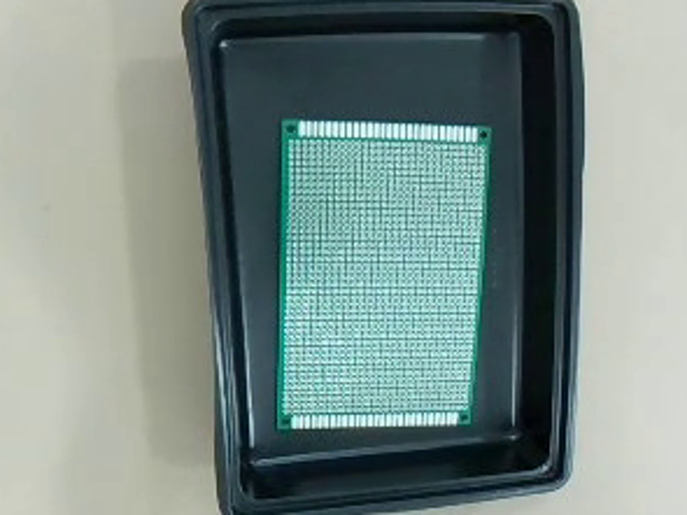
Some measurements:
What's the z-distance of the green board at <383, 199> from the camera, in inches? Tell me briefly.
The depth of the green board at <383, 199> is 12.1 inches.

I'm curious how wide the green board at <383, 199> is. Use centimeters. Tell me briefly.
Width-wise, the green board at <383, 199> comes in at 8.0 centimeters.

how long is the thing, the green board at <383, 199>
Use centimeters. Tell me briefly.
The longest visible dimension of the green board at <383, 199> is 11.8 centimeters.

